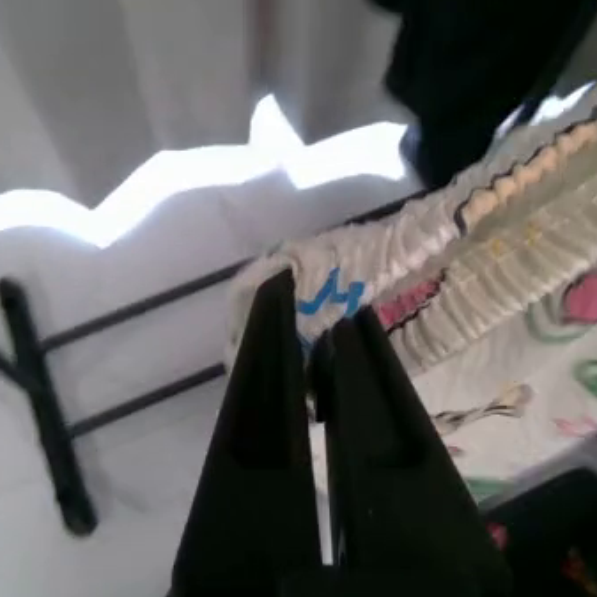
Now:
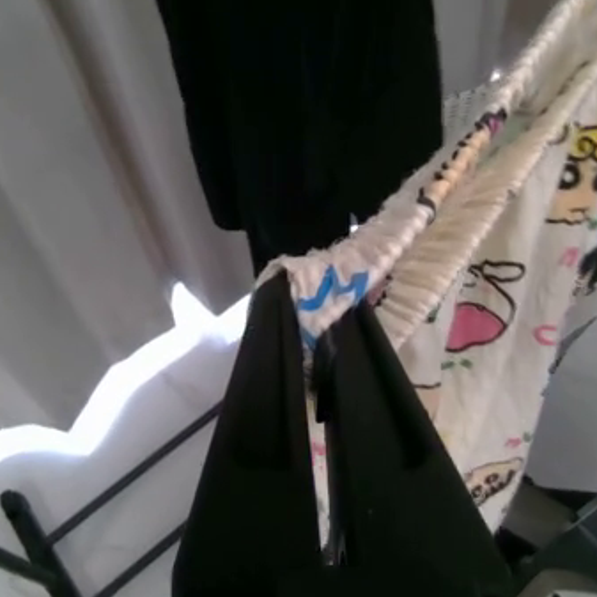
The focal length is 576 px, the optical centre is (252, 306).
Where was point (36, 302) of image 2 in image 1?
[93, 41]
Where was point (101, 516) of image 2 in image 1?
[109, 336]
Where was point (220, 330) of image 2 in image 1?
[305, 167]
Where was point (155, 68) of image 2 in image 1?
out of view
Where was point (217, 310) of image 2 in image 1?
[308, 139]
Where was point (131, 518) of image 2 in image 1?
[142, 348]
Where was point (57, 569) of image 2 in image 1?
[44, 380]
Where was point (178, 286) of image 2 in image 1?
[267, 99]
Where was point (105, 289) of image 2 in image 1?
[182, 61]
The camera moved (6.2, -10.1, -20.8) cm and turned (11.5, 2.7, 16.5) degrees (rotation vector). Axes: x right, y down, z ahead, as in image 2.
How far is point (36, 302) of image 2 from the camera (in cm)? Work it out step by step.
Same point in image 1: (93, 41)
Lens distortion: small
With the camera's turn undone = (93, 41) rotated by (-11.5, -2.7, -16.5) degrees = (24, 222)
Disparity in y = 222 - 302 = -80 px
Pixels from centre = 222 - 306 = -84 px
Depth = (focal length * move down - pixels from centre * move ahead) / disparity = (576 * (-10.1) - (-84) * (-20.8)) / (-80) = (-5817.6 - 1747.2) / (-80) = -7564.8 / (-80) = 94.6 cm
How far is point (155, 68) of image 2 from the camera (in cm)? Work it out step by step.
Same point in image 1: out of view, so can't triangulate
Depth ≈ 85.5 cm
